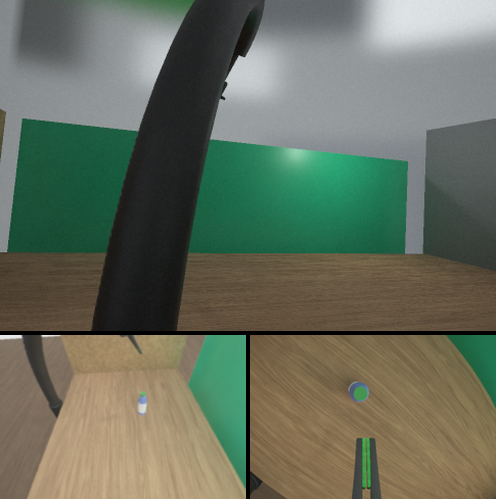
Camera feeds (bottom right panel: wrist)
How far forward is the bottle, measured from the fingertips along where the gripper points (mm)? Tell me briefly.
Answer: Approximately 191 millimetres.
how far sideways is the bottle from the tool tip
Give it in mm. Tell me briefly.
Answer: Roughly 5 millimetres left for the bottle.
